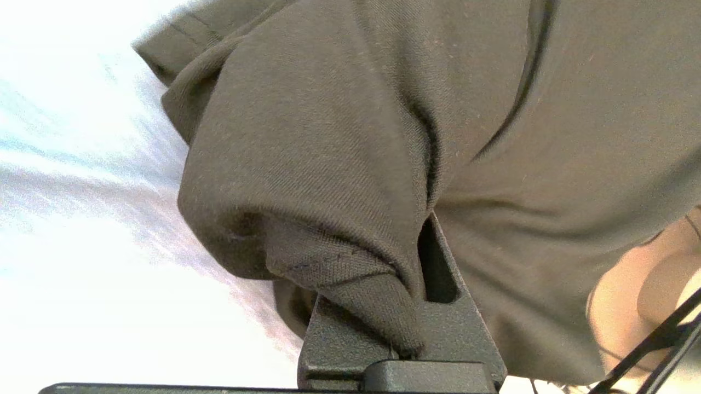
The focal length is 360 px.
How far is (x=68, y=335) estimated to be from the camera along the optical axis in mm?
151

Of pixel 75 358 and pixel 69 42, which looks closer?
pixel 69 42

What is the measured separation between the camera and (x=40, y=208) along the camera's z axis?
13.7 cm

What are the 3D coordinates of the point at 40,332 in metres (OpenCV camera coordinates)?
(-0.130, 0.054, 0.147)

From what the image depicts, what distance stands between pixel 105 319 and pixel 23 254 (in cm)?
4.1

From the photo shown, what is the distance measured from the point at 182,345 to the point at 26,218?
0.087 meters

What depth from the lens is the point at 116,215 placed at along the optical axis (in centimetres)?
15.5

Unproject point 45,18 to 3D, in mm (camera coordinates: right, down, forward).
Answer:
(-103, -62, 119)

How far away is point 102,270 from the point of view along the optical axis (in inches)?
6.01

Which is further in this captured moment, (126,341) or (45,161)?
(126,341)

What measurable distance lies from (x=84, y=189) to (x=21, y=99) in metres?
0.037

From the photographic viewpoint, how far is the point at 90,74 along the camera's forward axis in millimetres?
127

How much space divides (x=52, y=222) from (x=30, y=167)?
0.027 metres

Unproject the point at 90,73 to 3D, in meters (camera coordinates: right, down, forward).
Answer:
(-0.094, -0.046, 0.127)

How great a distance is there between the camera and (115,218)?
0.155 m

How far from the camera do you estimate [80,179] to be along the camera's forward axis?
14.0 centimetres

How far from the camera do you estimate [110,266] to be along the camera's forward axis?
0.155m

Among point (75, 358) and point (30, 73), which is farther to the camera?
point (75, 358)

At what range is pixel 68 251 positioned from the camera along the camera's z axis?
0.484ft
